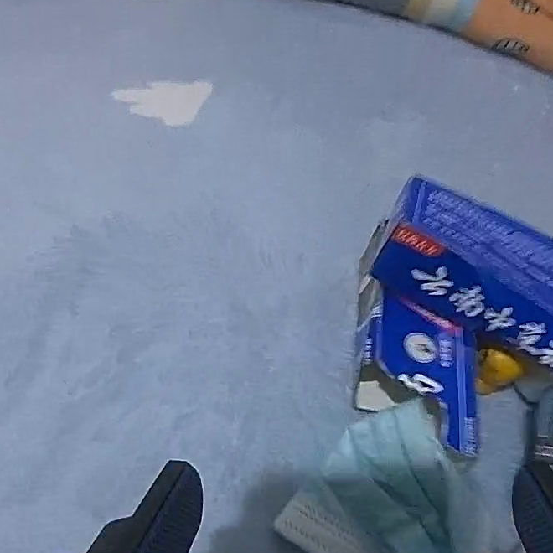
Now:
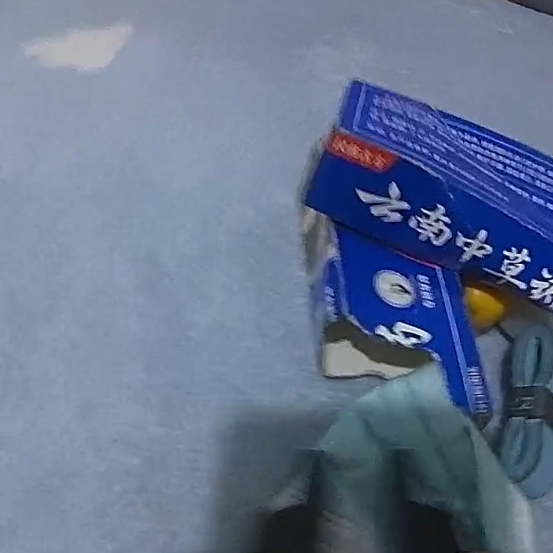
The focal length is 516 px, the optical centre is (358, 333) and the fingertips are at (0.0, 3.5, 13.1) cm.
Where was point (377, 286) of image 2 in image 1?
[407, 344]
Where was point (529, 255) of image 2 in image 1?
[545, 329]
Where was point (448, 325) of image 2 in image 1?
[457, 381]
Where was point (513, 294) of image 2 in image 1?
[527, 359]
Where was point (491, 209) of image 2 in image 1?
[513, 292]
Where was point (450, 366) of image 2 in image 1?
[453, 413]
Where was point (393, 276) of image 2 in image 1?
[421, 338]
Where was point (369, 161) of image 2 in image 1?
[423, 248]
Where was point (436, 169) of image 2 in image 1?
[474, 259]
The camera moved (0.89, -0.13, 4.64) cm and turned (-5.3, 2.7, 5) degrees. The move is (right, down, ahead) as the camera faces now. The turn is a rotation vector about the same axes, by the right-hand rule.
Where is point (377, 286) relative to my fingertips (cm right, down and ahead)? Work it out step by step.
In image 1: (407, 344)
Lens distortion: too large to triangulate
Estimated depth ≈ 17.1 cm
Right of the camera = (x - centre x) · depth / focal length = (377 - 358) · 17.1 / 516 = 0.6 cm
Down from the camera = (y - centre y) · depth / focal length = (286 - 333) · 17.1 / 516 = -1.6 cm
Offset = (right, down, depth) - fingertips = (0.6, -1.6, 17.1) - (0.0, 3.5, 13.1) = (0.6, -5.1, 4.0) cm
Is that point where the fingertips would close? no
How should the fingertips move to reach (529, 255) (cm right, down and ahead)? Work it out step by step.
In image 1: (545, 329)
Lens distortion: too large to triangulate
Estimated depth ≈ 17.2 cm
Right of the camera ≈ 6.0 cm
Down from the camera ≈ -2.7 cm
Offset = (right, down, depth) - fingertips = (6.0, -2.7, 17.2) - (0.0, 3.5, 13.1) = (6.0, -6.2, 4.1) cm
Is that point where the fingertips would close? no
